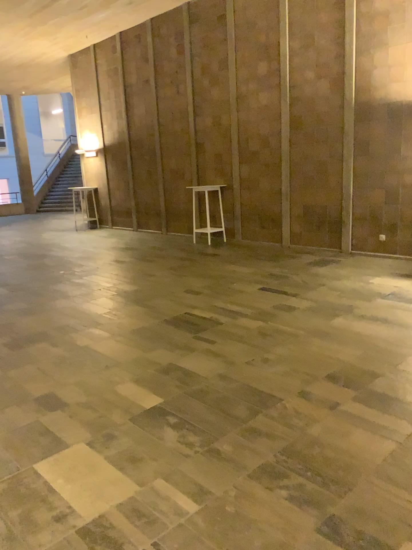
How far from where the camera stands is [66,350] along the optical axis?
403 cm

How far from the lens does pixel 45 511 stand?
2123 mm

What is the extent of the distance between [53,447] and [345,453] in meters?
1.63

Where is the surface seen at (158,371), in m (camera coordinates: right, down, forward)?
(-0.36, 0.80, 3.54)

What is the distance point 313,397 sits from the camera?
119 inches

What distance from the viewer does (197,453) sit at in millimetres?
2492

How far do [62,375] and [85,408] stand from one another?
0.59 metres

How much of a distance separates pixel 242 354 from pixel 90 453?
1.61 meters

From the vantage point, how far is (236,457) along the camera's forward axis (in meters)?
2.44

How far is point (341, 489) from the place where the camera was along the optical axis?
2.17 metres

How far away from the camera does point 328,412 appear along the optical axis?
9.29 feet

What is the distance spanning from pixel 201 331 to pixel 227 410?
1506 millimetres

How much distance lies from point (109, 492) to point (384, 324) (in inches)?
120

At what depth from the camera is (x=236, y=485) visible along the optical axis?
223 cm

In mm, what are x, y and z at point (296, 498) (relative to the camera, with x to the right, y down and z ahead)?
(424, 1068, 2125)

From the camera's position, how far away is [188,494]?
2.18m

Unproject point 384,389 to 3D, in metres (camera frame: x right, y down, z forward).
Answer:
(1.22, 0.82, 3.10)
